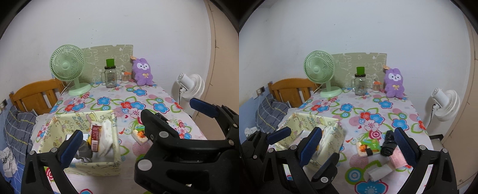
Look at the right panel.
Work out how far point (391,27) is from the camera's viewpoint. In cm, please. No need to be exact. Roughly 46 centimeters.
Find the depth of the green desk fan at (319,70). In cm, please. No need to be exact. Roughly 48 centimeters.
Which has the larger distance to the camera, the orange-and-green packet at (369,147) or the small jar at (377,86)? The small jar.
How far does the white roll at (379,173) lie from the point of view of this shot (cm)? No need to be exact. Roughly 19 centimeters.
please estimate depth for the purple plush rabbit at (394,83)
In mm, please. Roughly 558 millimeters.
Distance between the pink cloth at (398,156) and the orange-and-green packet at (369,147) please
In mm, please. Roughly 98 millimeters.
